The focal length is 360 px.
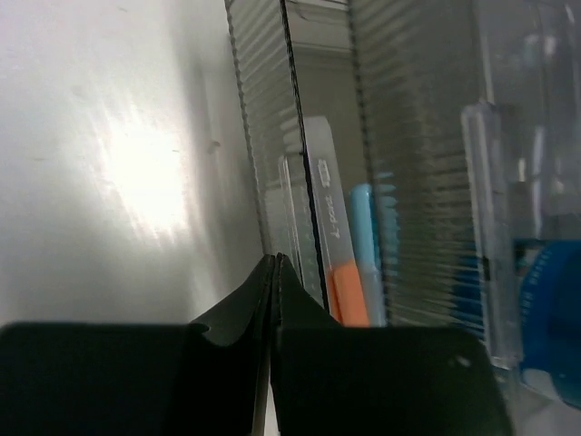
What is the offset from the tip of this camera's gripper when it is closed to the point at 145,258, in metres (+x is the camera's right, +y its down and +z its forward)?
(-0.076, 0.003, 0.053)

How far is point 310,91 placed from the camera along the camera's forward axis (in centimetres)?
24.1

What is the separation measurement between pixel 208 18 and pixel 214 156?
86mm

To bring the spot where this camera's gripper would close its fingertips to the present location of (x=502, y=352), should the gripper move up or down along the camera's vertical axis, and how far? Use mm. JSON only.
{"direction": "down", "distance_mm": 19}

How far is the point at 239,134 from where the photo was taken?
0.228 metres

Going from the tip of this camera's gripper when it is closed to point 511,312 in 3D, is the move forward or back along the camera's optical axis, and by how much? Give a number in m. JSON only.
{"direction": "back", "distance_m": 0.053}

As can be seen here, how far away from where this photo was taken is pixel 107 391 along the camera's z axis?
30 millimetres

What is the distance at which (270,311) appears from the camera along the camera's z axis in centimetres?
8.9

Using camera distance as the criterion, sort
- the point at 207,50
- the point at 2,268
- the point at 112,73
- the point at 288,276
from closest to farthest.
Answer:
1. the point at 288,276
2. the point at 2,268
3. the point at 112,73
4. the point at 207,50

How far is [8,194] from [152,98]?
0.088 metres

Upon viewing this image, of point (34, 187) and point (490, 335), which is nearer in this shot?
point (490, 335)

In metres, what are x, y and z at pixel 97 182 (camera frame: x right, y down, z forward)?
(-0.104, -0.022, 0.191)

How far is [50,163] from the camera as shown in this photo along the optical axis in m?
0.181

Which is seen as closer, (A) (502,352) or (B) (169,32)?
(A) (502,352)

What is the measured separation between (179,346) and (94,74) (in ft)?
0.674

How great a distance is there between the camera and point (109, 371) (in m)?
0.031

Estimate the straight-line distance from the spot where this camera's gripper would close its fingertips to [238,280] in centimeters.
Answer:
8.6

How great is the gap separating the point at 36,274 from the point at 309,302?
0.157 m

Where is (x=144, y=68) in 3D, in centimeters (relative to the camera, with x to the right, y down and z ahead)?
(-8.4, -8.9, 20.2)

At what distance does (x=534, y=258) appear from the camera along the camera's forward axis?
0.136 m

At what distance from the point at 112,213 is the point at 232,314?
14.0 cm

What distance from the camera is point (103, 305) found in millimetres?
192

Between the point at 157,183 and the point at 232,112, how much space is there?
6.6 centimetres

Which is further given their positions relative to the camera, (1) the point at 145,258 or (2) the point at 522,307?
(1) the point at 145,258

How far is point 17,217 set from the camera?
17.4 cm

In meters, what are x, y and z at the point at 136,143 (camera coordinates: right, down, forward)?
(-0.087, -0.045, 0.200)

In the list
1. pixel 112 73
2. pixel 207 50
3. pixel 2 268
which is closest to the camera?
pixel 2 268
